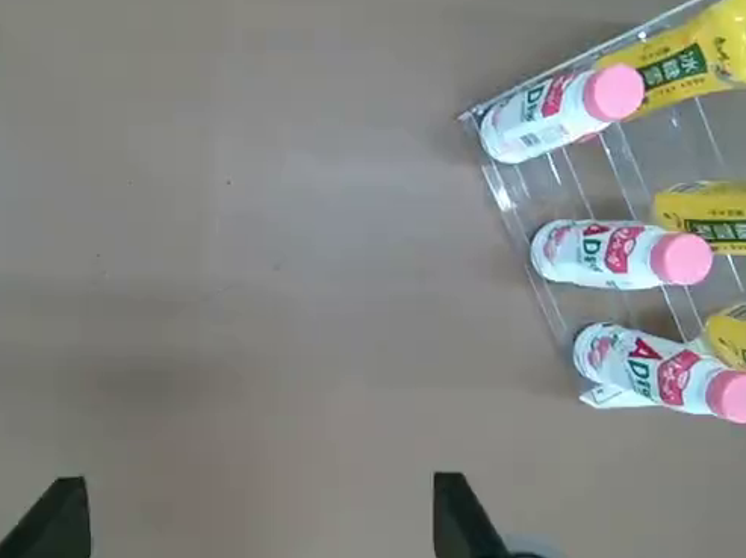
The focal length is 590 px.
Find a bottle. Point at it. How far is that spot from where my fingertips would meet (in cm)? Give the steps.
Where the fingertips would meet: pixel (266, 478), depth ≈ 15.6 cm
Bottle: pixel (618, 357), depth ≈ 56.9 cm
Forward = object depth − fingertip depth = 56.9 − 15.6 = 41.3 cm
Right of the fingertips ≈ 32.0 cm
Down from the fingertips ≈ 2.8 cm
Straight-line distance = √(forward² + right² + down²) = √(41.3² + 32.0² + 2.8²) = 52.3 cm
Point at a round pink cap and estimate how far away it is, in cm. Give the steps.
Position in the image: (615, 93)
Edges: (584, 103), (644, 83)
Size in the image = √((644 − 584)² + (103 − 83)²) = 63 px
Physical size ≈ 4.4 cm
Distance = focal length × physical size / size in the image = 590 × 4.4 / 63 = 41.2 cm
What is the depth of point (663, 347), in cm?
53.4
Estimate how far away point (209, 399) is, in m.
0.624
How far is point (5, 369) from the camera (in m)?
0.605
